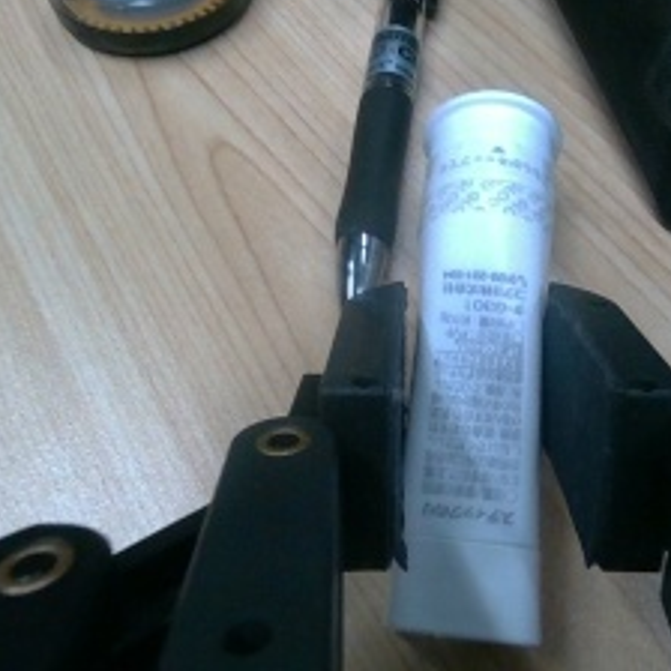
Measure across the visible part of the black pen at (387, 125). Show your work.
True span ~ 1.1 cm
Edges: (357, 120), (407, 129)
Span in pixels = sqrt((407 - 357)**2 + (129 - 120)**2) = 51 px
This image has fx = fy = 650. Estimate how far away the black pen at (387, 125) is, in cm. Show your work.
Distance from the camera = focal length * true span / span in pixels = 650 * 1.1 / 51 = 14.0 cm
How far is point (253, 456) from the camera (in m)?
0.07
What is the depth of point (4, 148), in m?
0.14
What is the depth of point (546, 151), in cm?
10.2
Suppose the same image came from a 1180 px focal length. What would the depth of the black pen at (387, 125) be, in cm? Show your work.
Distance from the camera = focal length * true span / span in pixels = 1180 * 1.1 / 51 = 25.5 cm
